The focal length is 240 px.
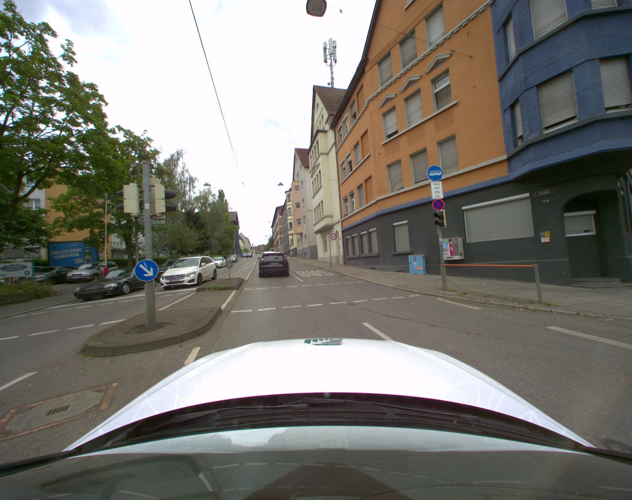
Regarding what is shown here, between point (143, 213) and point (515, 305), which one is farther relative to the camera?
point (143, 213)

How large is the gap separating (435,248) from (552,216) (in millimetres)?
4555

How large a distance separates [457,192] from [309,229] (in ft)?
89.2

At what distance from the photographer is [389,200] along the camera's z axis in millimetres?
14647

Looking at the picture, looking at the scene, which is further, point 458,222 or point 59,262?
point 59,262

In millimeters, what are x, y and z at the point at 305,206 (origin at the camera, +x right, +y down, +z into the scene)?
(-2467, -6806, 38704)

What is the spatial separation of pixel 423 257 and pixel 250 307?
9.51m

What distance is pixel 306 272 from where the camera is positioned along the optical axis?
60.6 feet

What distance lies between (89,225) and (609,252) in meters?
31.0

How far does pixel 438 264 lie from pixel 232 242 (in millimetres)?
70957

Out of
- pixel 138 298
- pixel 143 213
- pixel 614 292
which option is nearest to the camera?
pixel 614 292

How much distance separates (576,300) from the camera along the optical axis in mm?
6451

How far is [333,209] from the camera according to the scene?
24437 millimetres

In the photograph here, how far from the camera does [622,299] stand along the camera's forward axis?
634cm

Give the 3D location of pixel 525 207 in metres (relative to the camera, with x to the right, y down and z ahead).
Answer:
(8.18, -1.62, 9.44)

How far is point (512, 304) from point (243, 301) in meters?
7.65

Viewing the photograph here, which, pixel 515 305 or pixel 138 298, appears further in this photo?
pixel 138 298

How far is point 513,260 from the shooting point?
966 cm

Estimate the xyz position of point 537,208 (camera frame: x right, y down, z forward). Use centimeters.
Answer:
(827, -151, 903)

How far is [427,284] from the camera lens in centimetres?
978

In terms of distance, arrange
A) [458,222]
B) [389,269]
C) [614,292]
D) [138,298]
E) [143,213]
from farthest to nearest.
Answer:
1. [143,213]
2. [389,269]
3. [458,222]
4. [138,298]
5. [614,292]

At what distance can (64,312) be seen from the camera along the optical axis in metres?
8.34

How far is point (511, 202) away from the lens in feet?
32.1
